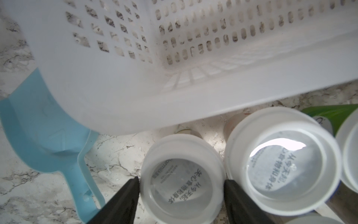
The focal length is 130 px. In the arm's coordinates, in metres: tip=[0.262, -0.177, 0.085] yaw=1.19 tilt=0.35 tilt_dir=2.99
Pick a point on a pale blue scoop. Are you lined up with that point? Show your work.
Pale blue scoop: pixel (44, 135)
Going straight down, the gripper lands at: (180, 185)
Gap right in the picture ~ -0.206 m
Gap up in the picture ~ 0.010 m
Picture right, in the arm's axes = (cos(yaw), sin(yaw)) = (cos(1.19), sin(1.19)) = (0.372, 0.928)
Picture up, in the arm's axes = (-sin(yaw), cos(yaw)) = (-0.928, 0.372)
Move = gap right * picture right + gap up * picture up = -0.206 * (0.372, 0.928) + 0.010 * (-0.928, 0.372) = (-0.086, -0.187) m
New position = tip + move = (0.262, -0.177) + (-0.086, -0.187) = (0.176, -0.364) m
Length of the move = sqrt((-0.086)**2 + (-0.187)**2) = 0.206 m
Lined up (within 0.02 m)? 0.206 >= 0.02, so no
